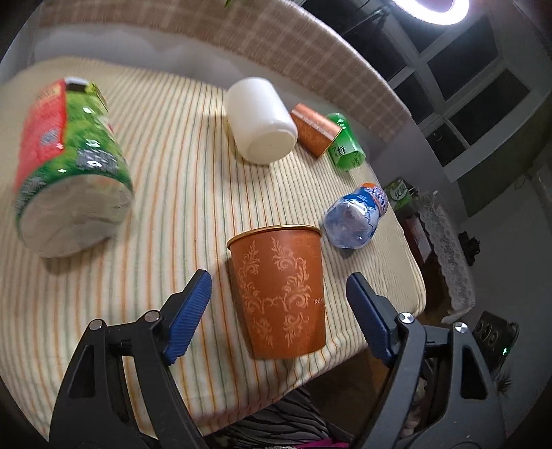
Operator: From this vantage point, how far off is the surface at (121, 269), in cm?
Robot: ~11.5 centimetres
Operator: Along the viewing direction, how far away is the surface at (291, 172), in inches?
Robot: ~11.5 inches
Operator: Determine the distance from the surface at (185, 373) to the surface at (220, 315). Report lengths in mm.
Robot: ~54 millimetres
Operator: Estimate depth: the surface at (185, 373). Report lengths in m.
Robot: ~0.104 metres
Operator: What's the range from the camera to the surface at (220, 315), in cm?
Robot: ~14.3 centimetres
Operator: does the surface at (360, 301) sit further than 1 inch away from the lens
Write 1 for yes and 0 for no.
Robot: 1
